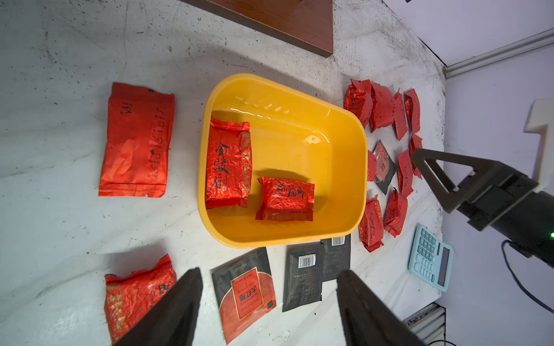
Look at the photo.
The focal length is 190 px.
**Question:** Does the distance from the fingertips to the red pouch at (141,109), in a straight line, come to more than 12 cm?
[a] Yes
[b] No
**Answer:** a

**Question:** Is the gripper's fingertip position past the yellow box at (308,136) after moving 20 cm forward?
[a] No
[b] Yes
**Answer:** a

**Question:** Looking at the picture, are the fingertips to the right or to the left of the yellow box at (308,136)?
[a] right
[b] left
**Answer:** b

